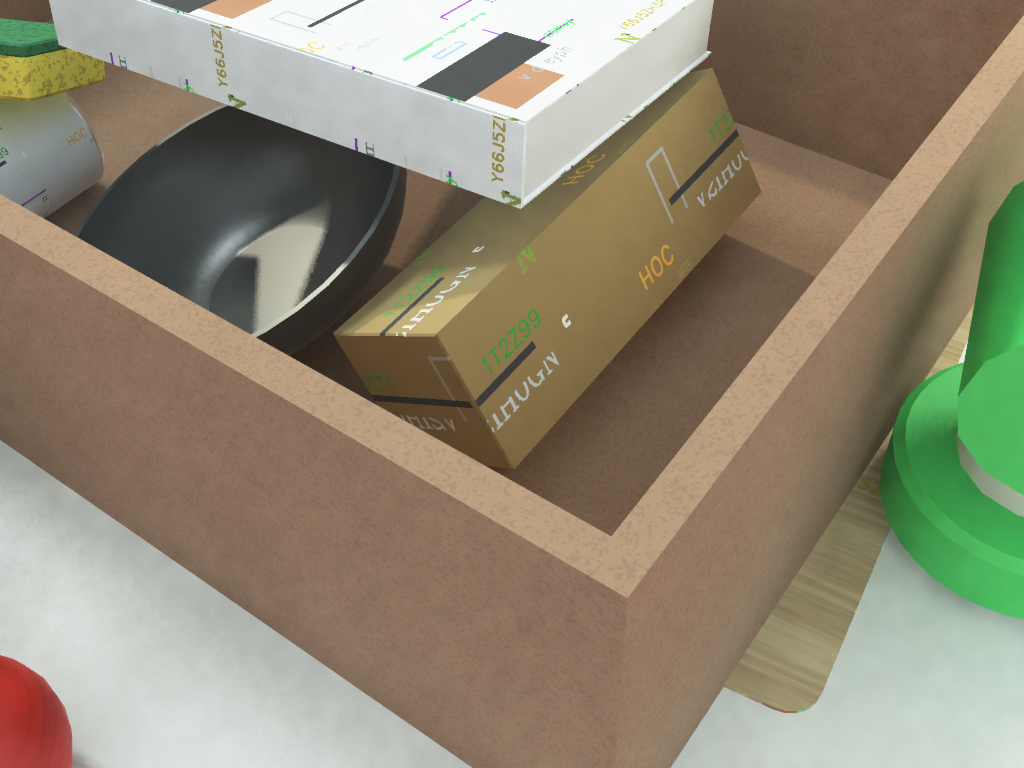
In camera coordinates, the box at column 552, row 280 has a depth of 19 in.
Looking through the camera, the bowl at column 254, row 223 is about 24 in away.
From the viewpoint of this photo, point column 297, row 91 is 19 in away.
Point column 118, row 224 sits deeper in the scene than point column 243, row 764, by 6 in.
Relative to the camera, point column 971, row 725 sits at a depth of 17 in.
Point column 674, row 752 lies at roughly 17 in from the camera.
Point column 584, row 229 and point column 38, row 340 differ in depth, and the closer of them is point column 38, row 340.
